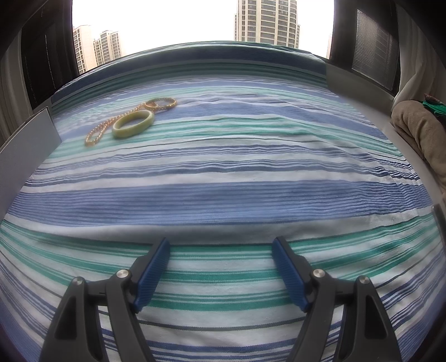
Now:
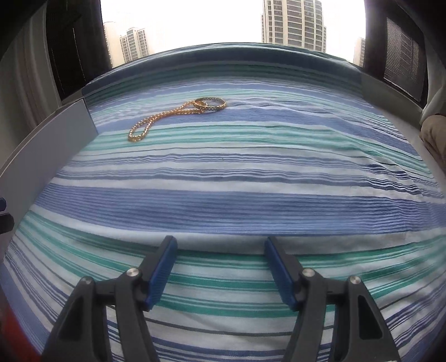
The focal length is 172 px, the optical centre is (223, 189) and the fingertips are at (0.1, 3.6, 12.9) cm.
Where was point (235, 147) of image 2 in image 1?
[175, 143]
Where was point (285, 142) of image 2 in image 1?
[227, 133]
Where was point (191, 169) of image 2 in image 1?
[131, 167]
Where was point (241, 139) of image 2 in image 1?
[183, 134]
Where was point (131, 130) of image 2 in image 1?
[88, 136]
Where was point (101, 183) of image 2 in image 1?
[58, 188]
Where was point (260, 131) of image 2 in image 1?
[203, 125]
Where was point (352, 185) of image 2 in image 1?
[299, 169]
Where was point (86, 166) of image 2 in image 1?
[49, 173]
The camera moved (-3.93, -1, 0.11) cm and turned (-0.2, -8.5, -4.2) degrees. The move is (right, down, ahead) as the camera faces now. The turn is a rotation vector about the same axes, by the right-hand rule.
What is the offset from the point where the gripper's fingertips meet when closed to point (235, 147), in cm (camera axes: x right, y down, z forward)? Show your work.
In image 1: (175, 143)
Lens distortion: too large to triangulate
Depth by eye ≈ 20.5 cm
Right of the camera = (x − centre x) × depth / focal length = (235 − 223) × 20.5 / 172 = 1.4 cm
Down from the camera = (y − centre y) × depth / focal length = (147 − 189) × 20.5 / 172 = -5.0 cm
Offset = (right, down, depth) − fingertips = (1.4, -5.0, 20.5) − (0.1, 3.6, 12.9) = (1.3, -8.6, 7.6) cm
Between the fingers? no
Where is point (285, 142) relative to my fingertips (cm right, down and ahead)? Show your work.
In image 1: (227, 133)
Lens distortion: too large to triangulate
Depth by eye ≈ 20.8 cm
Right of the camera ≈ 8.1 cm
Down from the camera ≈ -6.1 cm
Offset = (right, down, depth) − fingertips = (8.1, -6.1, 20.8) − (0.1, 3.6, 12.9) = (8.0, -9.7, 7.9) cm
Between the fingers? no
